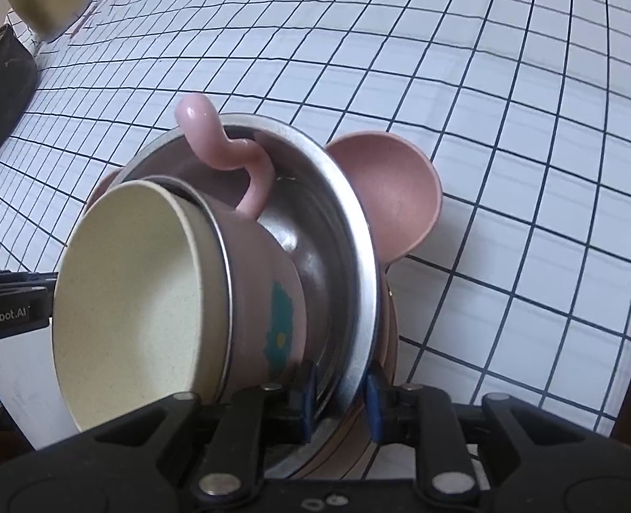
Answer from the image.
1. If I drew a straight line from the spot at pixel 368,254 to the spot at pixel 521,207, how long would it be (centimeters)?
approx 15.3 cm
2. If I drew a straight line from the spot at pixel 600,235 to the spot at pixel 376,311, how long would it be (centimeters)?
approx 18.4 cm
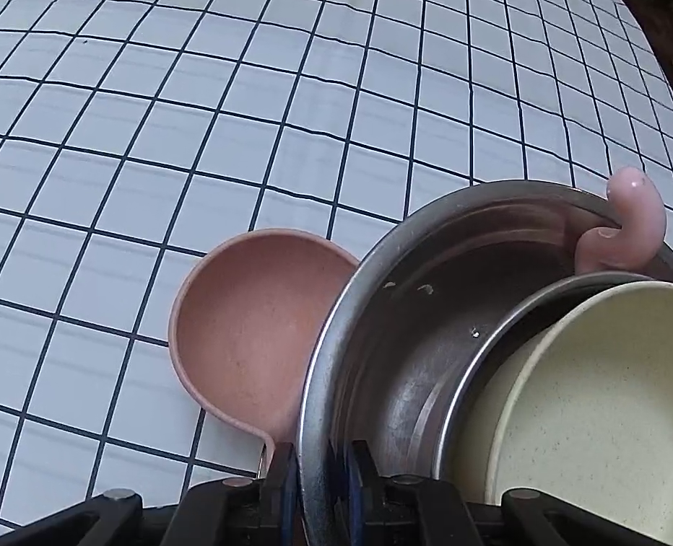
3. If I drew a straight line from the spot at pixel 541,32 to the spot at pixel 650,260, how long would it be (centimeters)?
approx 36.3 cm
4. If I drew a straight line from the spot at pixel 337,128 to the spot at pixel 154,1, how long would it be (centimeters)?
approx 17.7 cm
